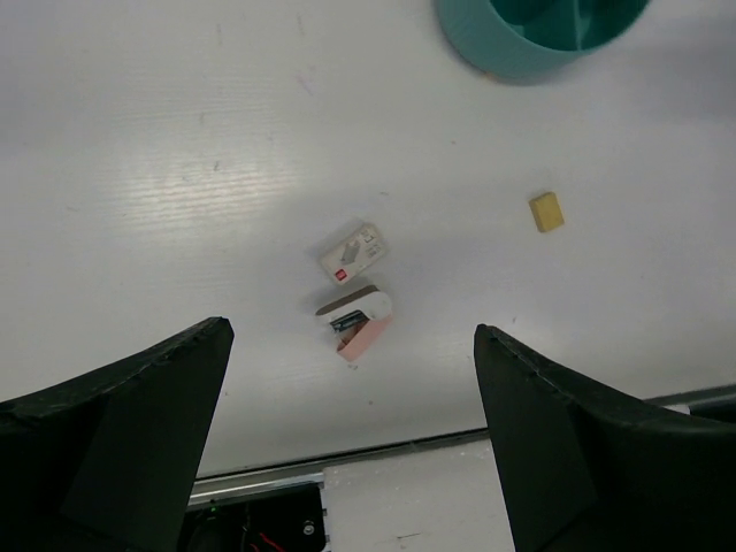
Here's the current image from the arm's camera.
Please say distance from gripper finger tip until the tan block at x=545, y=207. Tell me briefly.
332mm, roughly.

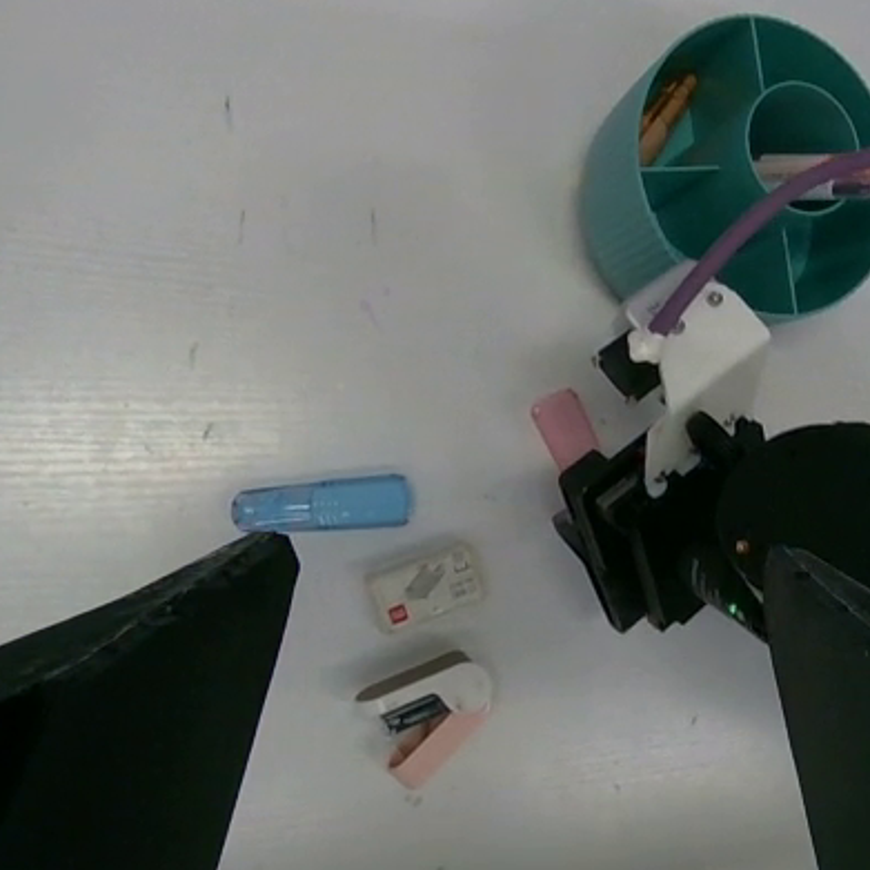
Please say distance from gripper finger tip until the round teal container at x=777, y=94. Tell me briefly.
335mm, roughly.

